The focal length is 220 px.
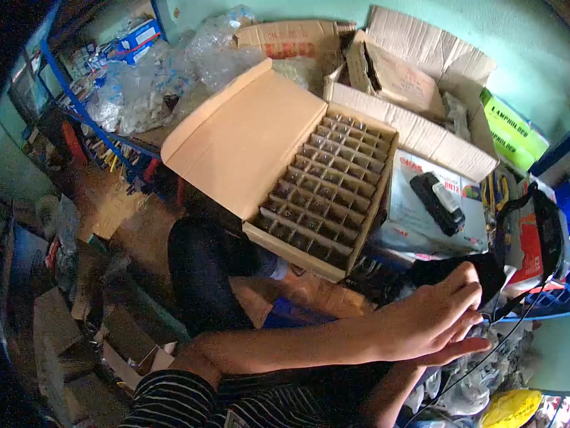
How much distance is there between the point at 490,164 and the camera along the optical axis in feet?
0.817

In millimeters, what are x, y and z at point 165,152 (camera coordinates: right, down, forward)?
(-154, -78, 240)

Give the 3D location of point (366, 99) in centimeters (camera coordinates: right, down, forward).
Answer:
(12.8, -19.0, 30.7)

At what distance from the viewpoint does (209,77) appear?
0.393 metres

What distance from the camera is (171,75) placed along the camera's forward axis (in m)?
0.462

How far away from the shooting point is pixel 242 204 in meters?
0.269

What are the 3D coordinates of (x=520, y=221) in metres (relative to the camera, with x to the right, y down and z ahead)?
(0.537, 0.011, 0.279)

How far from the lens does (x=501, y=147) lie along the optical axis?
0.335 metres

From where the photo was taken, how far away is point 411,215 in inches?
10.78

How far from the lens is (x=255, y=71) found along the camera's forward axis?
0.299 m

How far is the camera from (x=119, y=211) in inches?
53.46

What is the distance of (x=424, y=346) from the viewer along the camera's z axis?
0.500ft
